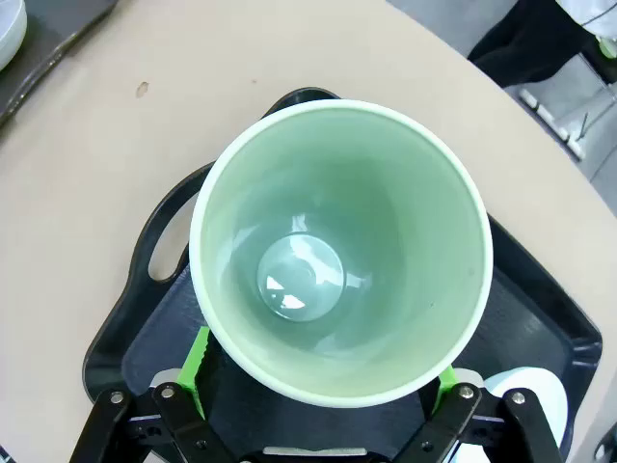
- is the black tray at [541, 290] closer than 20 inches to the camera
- Yes.
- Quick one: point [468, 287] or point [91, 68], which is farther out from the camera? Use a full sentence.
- Out of point [91, 68] and point [468, 287], the one further from the camera is point [91, 68].
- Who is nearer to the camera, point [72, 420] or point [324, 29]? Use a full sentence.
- Weighing point [72, 420] against point [324, 29] for camera distance, the nearer is point [72, 420].
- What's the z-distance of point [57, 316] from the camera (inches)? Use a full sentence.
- The camera sees point [57, 316] at a depth of 8.7 inches.
